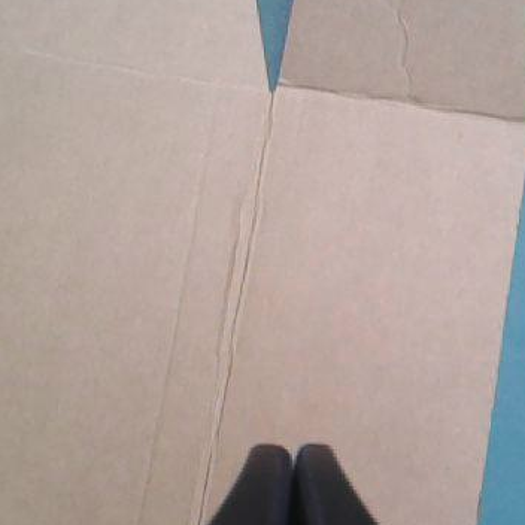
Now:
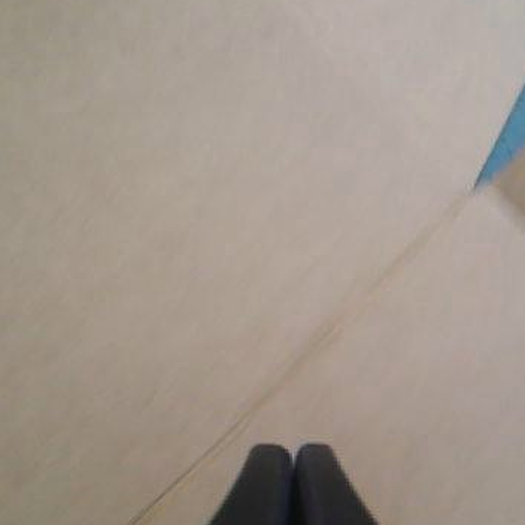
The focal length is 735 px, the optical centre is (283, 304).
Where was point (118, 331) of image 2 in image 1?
out of view
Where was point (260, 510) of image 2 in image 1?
on the gripper
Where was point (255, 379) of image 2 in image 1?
out of view
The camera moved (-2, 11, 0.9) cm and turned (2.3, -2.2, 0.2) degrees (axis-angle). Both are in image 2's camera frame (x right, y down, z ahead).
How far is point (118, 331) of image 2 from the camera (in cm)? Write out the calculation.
In image 1: out of view, so can't triangulate
Depth by eye ≈ 25.4 cm
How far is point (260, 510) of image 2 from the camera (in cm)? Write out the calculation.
In image 1: it moves with the camera, so can't triangulate
Depth by eye ≈ 9.5 cm
